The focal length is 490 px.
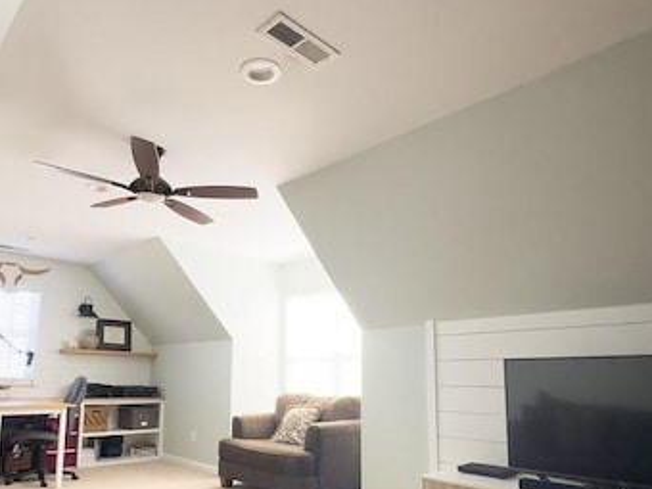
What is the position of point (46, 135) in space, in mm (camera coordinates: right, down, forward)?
(-1663, -628, 2840)

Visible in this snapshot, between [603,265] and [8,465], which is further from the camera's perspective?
[8,465]

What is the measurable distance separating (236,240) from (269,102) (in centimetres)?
256

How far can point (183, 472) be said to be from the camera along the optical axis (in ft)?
16.6

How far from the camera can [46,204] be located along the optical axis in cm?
390

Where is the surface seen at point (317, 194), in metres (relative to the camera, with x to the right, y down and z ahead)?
(-0.09, -0.31, 3.46)

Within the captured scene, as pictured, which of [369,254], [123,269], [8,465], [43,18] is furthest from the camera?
[123,269]

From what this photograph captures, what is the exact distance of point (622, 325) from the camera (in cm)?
291

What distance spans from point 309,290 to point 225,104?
3.32 metres

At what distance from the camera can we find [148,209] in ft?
13.3

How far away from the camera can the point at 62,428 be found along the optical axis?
4328 millimetres

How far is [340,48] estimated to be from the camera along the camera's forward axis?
2.17 meters

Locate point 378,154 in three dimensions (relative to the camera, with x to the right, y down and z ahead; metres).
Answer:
(0.28, -0.50, 3.05)

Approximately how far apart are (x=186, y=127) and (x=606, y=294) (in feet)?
8.34

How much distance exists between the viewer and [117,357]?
6.00 meters

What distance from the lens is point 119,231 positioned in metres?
4.59

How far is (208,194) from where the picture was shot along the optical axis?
9.85ft

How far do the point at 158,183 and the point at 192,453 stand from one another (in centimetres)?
381

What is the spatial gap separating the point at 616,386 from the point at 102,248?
477 centimetres

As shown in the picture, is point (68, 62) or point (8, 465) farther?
point (8, 465)

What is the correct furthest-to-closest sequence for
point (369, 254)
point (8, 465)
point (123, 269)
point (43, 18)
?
point (123, 269), point (8, 465), point (369, 254), point (43, 18)

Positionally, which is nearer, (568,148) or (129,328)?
(568,148)

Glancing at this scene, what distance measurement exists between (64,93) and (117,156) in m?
0.70
